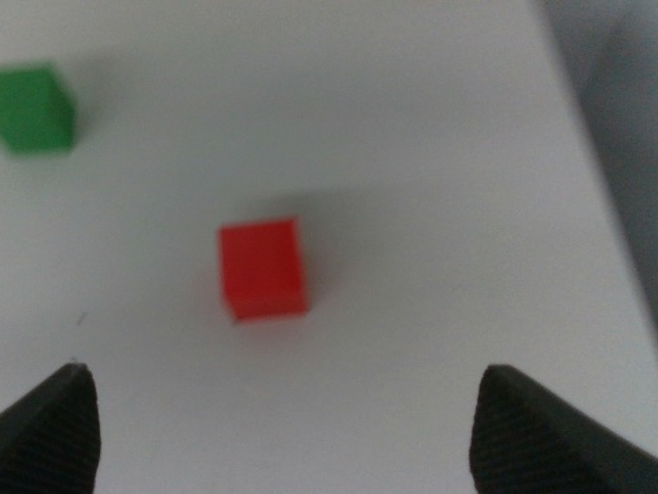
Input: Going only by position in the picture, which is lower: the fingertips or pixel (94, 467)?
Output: Pixel (94, 467).
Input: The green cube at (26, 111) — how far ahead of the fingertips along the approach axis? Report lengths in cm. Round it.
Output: ~35 centimetres.
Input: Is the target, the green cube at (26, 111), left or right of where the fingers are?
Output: Left.
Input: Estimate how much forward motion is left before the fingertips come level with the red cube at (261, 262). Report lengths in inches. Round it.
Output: ~10 inches.
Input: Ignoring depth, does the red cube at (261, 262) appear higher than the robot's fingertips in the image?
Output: Yes.
